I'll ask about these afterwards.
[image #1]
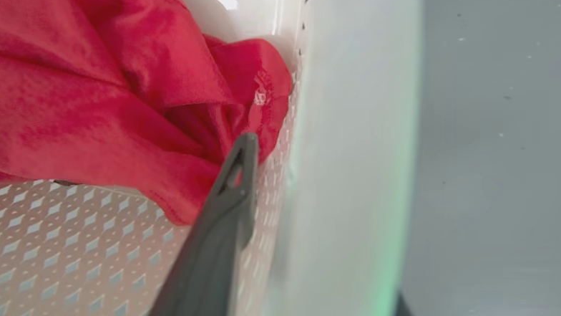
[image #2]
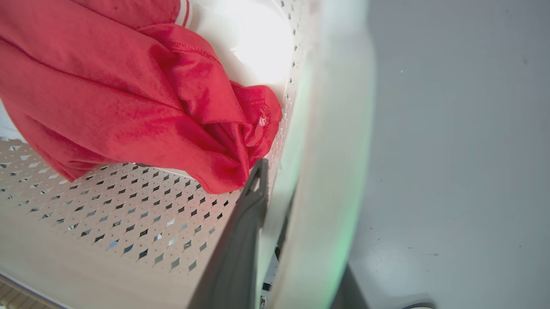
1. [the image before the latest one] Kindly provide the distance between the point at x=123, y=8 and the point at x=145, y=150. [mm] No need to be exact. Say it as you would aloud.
Seventy-two millimetres
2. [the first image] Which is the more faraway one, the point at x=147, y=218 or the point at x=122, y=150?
The point at x=147, y=218
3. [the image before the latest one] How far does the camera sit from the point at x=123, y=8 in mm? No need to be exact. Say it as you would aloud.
One hundred sixty-six millimetres
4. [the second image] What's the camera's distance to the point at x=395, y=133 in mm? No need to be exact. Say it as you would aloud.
Four hundred forty millimetres
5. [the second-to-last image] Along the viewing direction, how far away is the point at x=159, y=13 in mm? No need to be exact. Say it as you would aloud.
One hundred sixty-eight millimetres
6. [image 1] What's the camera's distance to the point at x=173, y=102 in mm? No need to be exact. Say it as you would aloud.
One hundred eighty millimetres
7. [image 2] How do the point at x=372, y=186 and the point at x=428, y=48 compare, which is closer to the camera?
The point at x=428, y=48
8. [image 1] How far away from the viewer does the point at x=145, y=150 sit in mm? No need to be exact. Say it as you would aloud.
One hundred sixty-eight millimetres
